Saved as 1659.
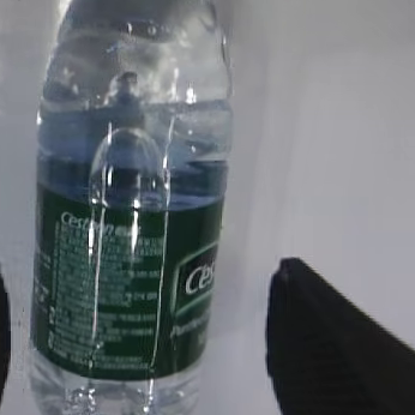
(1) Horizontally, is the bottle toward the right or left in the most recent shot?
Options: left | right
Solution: left
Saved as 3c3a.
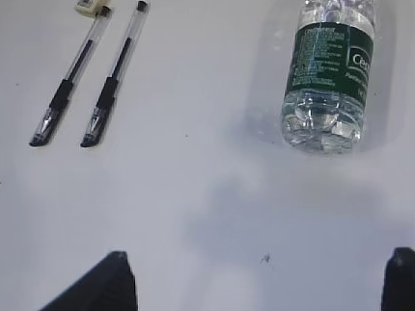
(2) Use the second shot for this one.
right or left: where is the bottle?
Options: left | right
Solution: right
